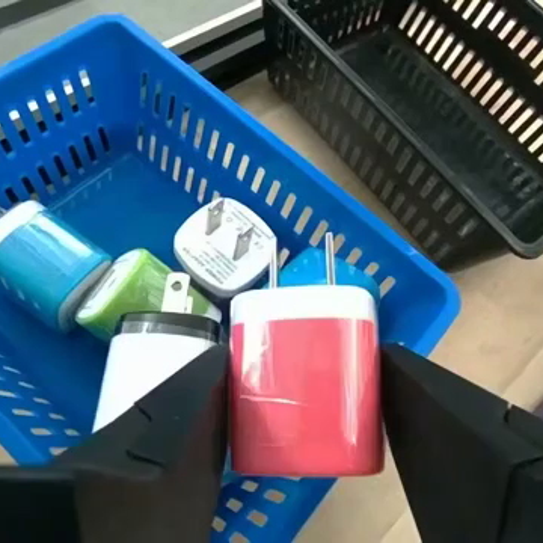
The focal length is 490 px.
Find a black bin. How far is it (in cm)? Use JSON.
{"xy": [481, 119], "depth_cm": 24.8}
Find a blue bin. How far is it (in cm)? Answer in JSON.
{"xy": [97, 130], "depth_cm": 18.4}
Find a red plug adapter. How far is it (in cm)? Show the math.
Pixel: (305, 376)
Edge pixels: (233, 355), (377, 355)
Size in the image = 377 − 233 = 144 px
Actual size ≈ 2.5 cm
Depth = focal length × actual size ÷ size in the image = 490 × 2.5 ÷ 144 = 8.5 cm
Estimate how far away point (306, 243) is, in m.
0.168
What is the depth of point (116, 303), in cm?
13.9
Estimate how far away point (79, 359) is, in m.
0.168
